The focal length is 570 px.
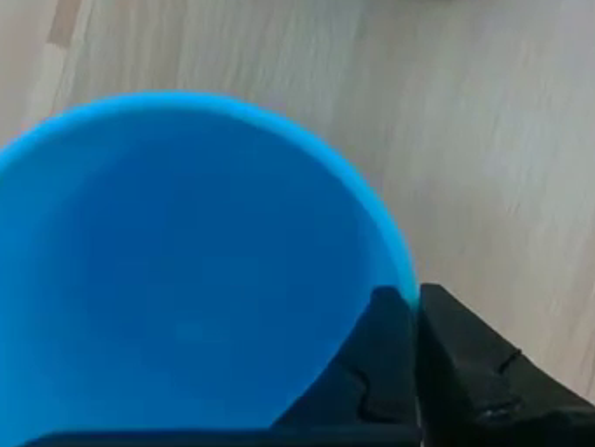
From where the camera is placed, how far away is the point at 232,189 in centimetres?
14.4

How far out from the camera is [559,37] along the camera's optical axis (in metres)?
0.187

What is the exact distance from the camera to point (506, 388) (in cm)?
6.5

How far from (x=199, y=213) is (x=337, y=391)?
0.088 m

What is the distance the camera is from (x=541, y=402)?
61mm

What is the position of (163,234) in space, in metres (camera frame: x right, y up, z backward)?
(-0.033, -0.003, -0.146)

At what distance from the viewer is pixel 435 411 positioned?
3.14 inches

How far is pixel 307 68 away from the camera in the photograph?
0.203 metres

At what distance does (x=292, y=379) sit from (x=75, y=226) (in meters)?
0.065

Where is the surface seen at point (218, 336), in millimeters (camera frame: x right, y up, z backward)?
(-20, -30, -152)

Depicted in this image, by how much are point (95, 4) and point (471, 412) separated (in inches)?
8.06

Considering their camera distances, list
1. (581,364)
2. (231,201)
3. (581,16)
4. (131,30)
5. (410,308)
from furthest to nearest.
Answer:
(581,364), (131,30), (581,16), (231,201), (410,308)

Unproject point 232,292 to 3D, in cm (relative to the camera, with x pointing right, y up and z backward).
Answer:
(-1.7, -1.8, -15.3)

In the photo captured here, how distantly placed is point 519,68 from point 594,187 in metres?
0.050

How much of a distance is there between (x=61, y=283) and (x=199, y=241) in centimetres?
3.4

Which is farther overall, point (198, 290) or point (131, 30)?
point (131, 30)

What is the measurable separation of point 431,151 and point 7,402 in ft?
0.480

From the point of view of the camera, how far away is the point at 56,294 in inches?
5.21

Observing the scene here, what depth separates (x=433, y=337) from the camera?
0.082 metres

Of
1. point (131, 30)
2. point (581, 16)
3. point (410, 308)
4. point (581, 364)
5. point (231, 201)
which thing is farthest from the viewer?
point (581, 364)

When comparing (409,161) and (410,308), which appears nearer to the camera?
(410,308)

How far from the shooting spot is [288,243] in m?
0.149

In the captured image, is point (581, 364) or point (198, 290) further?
point (581, 364)
